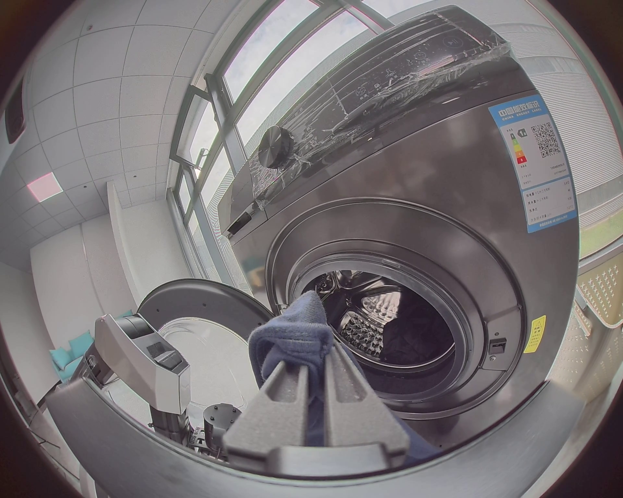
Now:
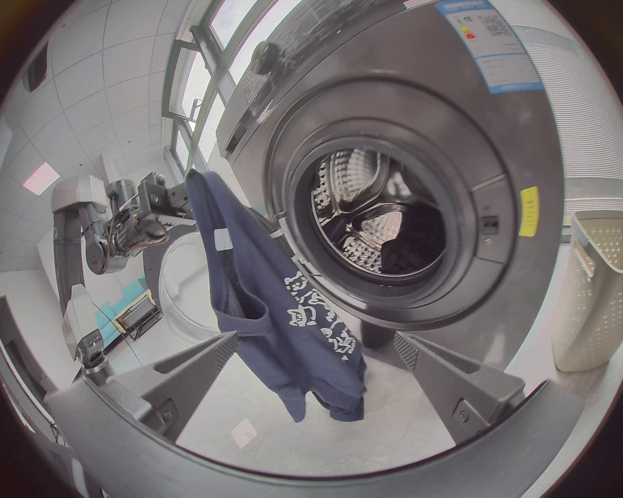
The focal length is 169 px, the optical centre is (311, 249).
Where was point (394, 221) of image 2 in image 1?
[394, 300]
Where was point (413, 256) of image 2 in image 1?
[416, 343]
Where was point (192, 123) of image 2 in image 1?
[197, 170]
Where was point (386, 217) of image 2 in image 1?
[387, 296]
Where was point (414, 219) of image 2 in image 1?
[416, 304]
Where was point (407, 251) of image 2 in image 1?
[410, 337]
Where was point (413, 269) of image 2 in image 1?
[417, 357]
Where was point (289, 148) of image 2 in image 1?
[297, 252]
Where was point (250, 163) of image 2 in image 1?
[253, 251]
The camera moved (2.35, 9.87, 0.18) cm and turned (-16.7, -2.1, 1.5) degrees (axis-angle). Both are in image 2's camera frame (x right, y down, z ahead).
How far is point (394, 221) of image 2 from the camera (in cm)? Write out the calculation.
Match in image 1: (394, 300)
Lens distortion: too large to triangulate
Estimated depth ≈ 49.0 cm
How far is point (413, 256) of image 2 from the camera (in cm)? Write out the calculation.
Match in image 1: (416, 343)
Lens distortion: too large to triangulate
Estimated depth ≈ 37.0 cm
